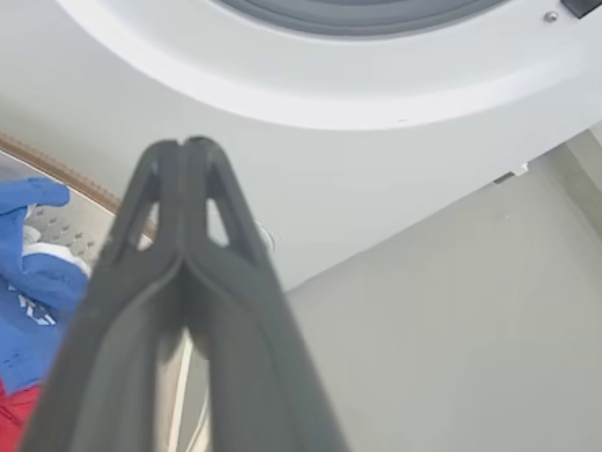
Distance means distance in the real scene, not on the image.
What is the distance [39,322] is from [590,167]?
5.365 ft

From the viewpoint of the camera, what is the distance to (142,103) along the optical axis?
1.726ft

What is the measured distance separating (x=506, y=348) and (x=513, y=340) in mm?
34

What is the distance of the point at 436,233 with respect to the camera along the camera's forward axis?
1206mm

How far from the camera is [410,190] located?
1.993ft

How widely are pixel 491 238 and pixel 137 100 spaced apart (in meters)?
0.966

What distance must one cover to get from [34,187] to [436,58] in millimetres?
316

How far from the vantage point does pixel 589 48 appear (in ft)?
1.618

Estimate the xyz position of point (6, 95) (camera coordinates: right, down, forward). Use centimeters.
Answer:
(-24.6, -10.6, 51.9)

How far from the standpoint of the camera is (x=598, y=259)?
66.13 inches

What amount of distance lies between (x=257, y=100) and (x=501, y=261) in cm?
90.9

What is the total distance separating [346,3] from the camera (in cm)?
48.0

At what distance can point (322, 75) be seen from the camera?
1.720ft

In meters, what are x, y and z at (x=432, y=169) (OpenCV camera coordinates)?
(0.110, -0.049, 0.586)

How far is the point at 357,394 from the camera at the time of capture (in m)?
0.878

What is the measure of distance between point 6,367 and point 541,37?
0.437 metres

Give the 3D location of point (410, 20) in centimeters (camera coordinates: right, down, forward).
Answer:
(8.0, -15.1, 48.7)

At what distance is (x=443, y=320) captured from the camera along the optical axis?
1.096 m
